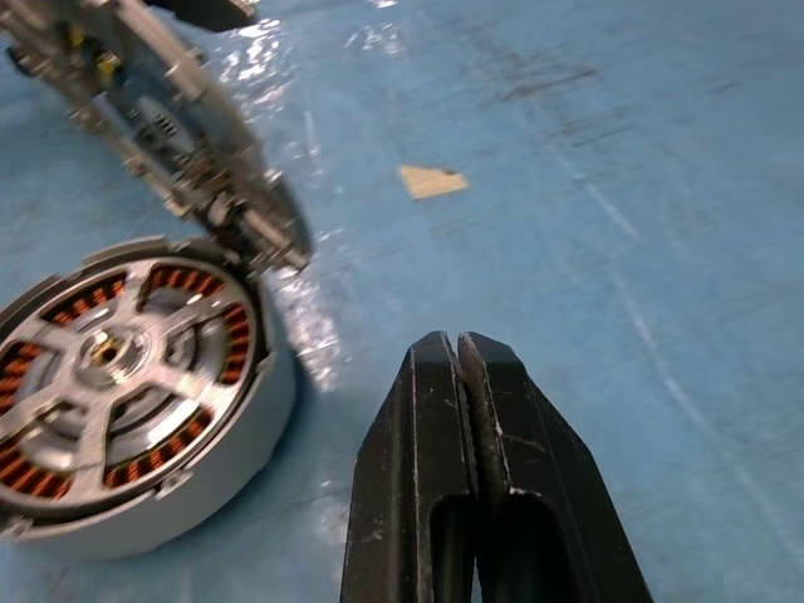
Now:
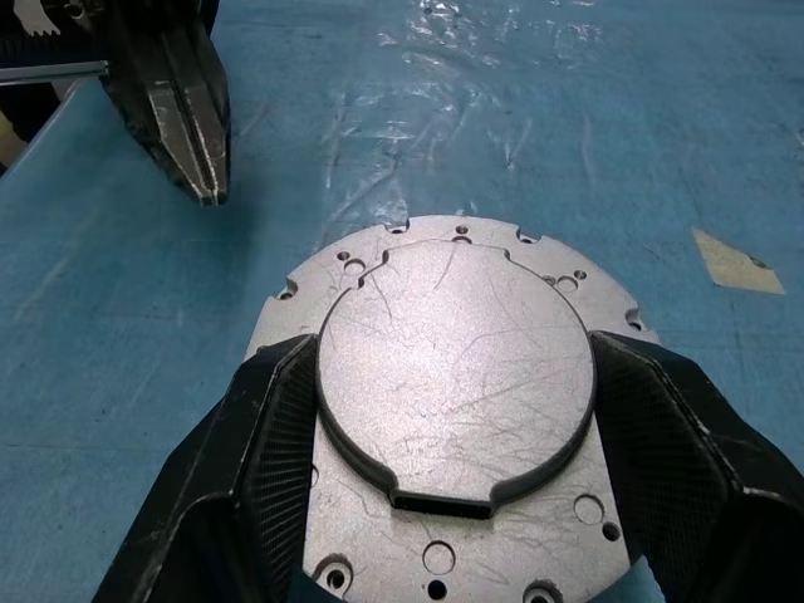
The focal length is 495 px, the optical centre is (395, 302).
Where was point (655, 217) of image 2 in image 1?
[368, 169]
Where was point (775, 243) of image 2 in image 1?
[460, 154]
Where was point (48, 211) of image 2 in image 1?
out of view
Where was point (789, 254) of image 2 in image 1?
[470, 158]
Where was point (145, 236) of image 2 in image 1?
out of view
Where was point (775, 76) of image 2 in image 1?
[457, 32]
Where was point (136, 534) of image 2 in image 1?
on the gripper
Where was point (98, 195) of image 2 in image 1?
out of view
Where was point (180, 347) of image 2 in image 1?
out of view
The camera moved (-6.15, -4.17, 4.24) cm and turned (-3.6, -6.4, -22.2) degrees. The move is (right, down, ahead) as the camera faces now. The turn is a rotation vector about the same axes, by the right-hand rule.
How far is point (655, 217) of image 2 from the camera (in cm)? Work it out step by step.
Same point in image 1: (368, 169)
Lens distortion: small
Without the rotation = (368, 169) rotated by (3.6, 6.4, 22.2) degrees = (482, 145)
Disparity in x = 482 − 655 = -173 px
Pixels from centre = 482 − 395 = 87 px
Depth = (focal length × move right − pixels from centre × move ahead) / disparity = (495 × (-6.15) − 87 × 4.24) / (-173) = (-3044.25 − 368.88) / (-173) = -3413.13 / (-173) = 19.7 cm
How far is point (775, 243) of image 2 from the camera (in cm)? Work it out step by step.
Same point in image 1: (460, 154)
Lens distortion: small
Without the rotation = (460, 154) rotated by (3.6, 6.4, 22.2) degrees = (578, 164)
Disparity in x = 578 − 775 = -197 px
Pixels from centre = 578 − 395 = 183 px
Depth = (focal length × move right − pixels from centre × move ahead) / disparity = (495 × (-6.15) − 183 × 4.24) / (-197) = (-3044.25 − 775.92) / (-197) = -3820.17 / (-197) = 19.4 cm
